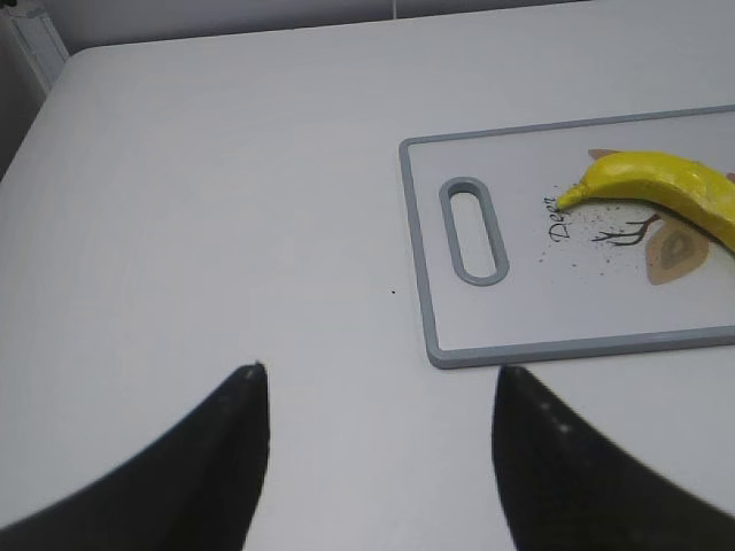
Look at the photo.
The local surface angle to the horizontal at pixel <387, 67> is 0 deg.
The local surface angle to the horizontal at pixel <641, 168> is 15 deg.
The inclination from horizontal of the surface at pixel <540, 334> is 1 deg.
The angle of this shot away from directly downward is 37 deg.
